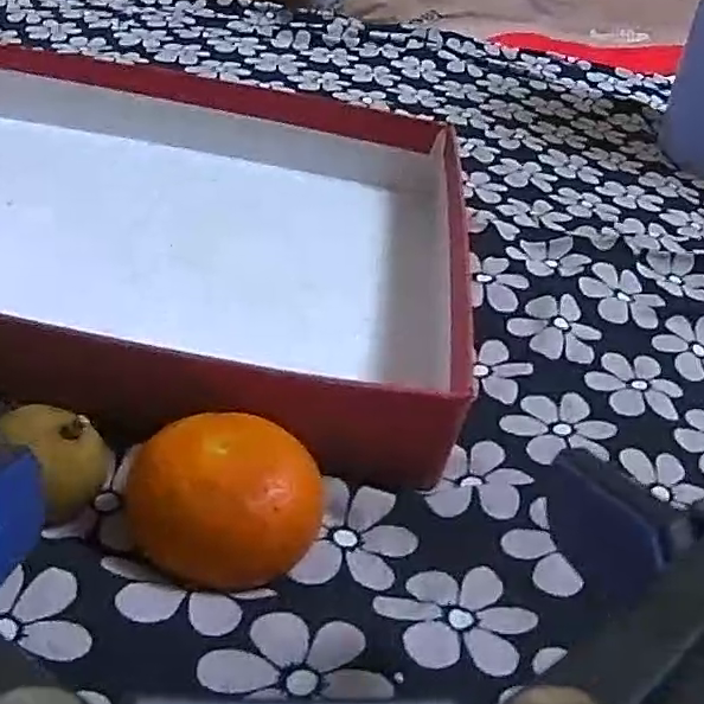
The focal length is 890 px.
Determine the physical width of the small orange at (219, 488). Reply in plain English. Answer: The small orange at (219, 488): about 4.4 cm.
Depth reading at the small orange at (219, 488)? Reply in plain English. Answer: 18.4 cm.
